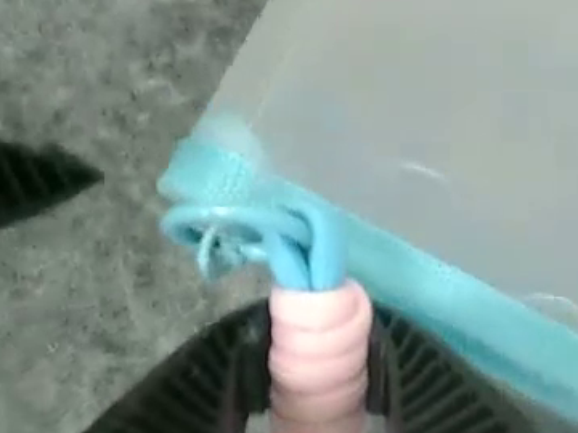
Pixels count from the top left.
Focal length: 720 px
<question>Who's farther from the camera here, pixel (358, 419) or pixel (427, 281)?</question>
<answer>pixel (427, 281)</answer>
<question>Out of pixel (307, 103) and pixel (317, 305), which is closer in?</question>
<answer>pixel (317, 305)</answer>
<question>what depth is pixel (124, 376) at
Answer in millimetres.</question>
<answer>189</answer>
